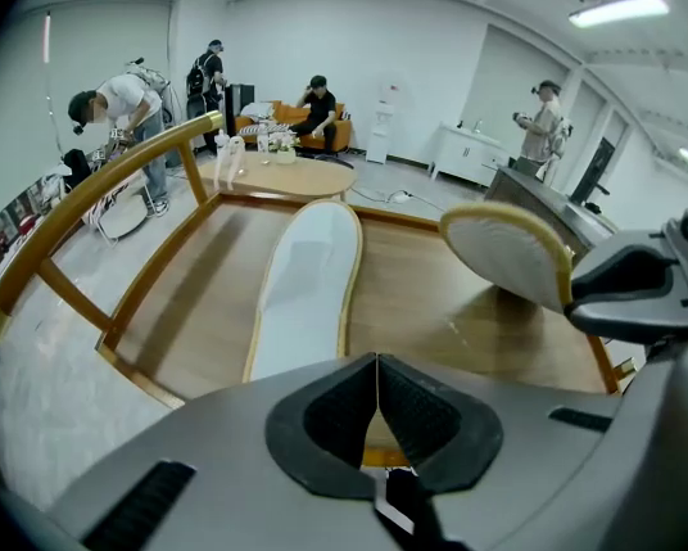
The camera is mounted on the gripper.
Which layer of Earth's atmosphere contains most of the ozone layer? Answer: The stratosphere
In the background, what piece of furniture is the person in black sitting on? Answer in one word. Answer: Sofa
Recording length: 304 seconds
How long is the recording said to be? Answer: The recording is 304 seconds long.
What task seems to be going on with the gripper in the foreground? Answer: The gripper seems to be handling or arranging shoe insoles on a wooden surface.
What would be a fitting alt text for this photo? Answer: A gripper's view of insoles on a wooden surface, with several people in the room behind.
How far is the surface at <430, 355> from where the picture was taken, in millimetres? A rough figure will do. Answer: 169 millimeters
